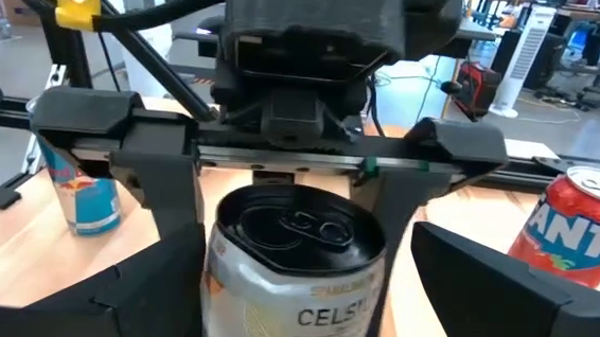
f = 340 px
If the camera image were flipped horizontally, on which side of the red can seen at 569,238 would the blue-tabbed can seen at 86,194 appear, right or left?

right

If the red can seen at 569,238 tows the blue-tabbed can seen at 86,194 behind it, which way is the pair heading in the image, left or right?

right

